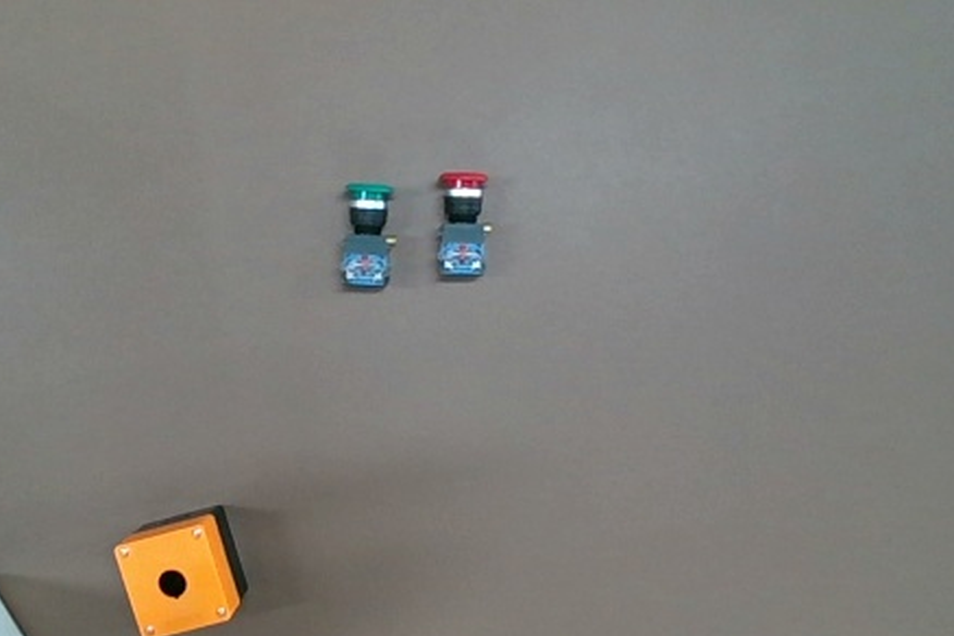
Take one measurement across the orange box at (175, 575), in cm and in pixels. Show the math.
True size ≈ 8.4 cm
Edge pixels: (127, 590), (236, 558)
Size in pixels = sqrt((236 - 127)^2 + (590 - 558)^2) = 114 px
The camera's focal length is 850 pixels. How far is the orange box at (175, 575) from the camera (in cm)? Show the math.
Distance from the camera = focal length * true size / size in pixels = 850 * 8.4 / 114 = 62.6 cm
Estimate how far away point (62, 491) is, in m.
0.70
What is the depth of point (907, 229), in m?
0.66
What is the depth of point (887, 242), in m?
0.66
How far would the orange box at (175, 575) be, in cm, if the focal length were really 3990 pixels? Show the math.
Distance from the camera = focal length * true size / size in pixels = 3990 * 8.4 / 114 = 294.0 cm
